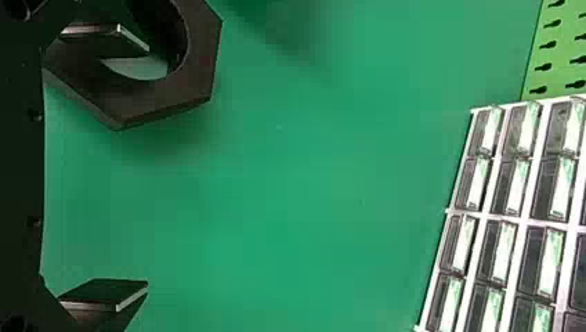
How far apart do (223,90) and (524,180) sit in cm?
36.1

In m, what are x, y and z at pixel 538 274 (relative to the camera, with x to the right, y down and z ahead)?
(0.254, 0.110, 0.307)

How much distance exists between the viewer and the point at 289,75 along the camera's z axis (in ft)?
0.86

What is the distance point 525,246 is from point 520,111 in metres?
0.18

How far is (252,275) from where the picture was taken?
0.25 meters

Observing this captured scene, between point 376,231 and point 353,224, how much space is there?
0.04m

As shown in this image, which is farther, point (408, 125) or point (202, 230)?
point (408, 125)

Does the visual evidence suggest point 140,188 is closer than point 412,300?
Yes

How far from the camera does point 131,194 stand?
193 mm

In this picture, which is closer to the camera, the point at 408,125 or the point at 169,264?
the point at 169,264

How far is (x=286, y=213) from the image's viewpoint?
0.868 ft

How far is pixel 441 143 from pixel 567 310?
0.22m

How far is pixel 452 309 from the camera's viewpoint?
1.164ft

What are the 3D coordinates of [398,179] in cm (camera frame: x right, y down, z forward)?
(12.4, 1.2, 35.6)

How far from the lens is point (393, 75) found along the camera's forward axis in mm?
344

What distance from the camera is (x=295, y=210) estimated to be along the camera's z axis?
27.0 centimetres

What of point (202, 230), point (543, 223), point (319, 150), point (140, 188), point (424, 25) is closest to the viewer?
point (140, 188)

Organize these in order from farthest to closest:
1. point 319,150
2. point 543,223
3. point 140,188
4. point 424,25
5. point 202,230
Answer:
point 424,25 → point 543,223 → point 319,150 → point 202,230 → point 140,188

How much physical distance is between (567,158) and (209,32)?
39.3 centimetres

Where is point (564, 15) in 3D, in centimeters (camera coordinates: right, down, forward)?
(51.0, -28.9, 55.9)

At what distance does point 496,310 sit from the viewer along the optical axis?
1.058 feet

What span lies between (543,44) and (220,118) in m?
0.66

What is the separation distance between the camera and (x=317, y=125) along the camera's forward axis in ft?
0.93
